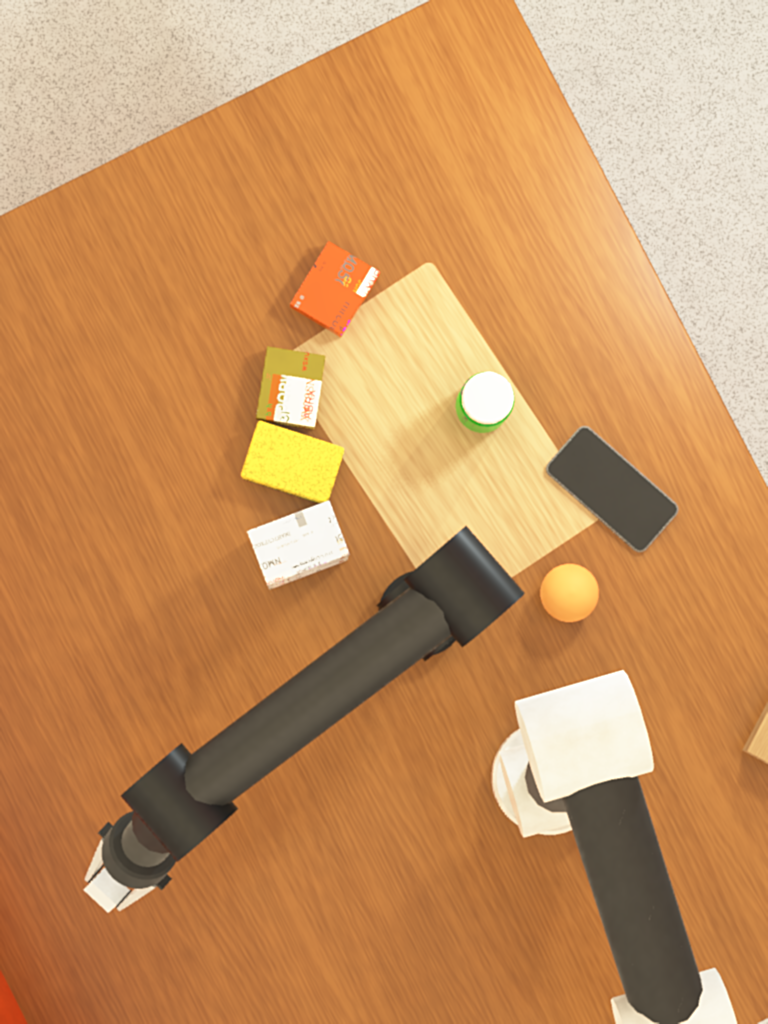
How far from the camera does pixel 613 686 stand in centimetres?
259.7

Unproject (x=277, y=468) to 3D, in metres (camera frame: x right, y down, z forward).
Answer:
(-0.122, -0.050, 3.200)

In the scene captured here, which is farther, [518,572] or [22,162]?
[22,162]

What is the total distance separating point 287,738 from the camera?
2576 mm

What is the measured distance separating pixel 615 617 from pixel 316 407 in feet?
1.391

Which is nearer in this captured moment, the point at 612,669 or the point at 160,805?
the point at 160,805

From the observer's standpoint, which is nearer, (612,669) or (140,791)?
(140,791)

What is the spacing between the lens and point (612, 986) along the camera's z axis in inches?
126.33

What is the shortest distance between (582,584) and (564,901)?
36.9 cm

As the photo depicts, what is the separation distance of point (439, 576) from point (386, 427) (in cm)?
74.0

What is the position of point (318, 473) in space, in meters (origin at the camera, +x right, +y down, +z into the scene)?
(-0.075, -0.044, 3.201)

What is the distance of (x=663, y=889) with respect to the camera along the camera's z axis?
8.722ft

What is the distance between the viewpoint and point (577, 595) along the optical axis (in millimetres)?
3168

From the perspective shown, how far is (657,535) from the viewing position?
323.4 cm

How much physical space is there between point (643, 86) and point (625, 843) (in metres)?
1.710

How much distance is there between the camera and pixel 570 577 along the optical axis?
10.410 feet

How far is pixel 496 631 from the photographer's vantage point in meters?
3.229
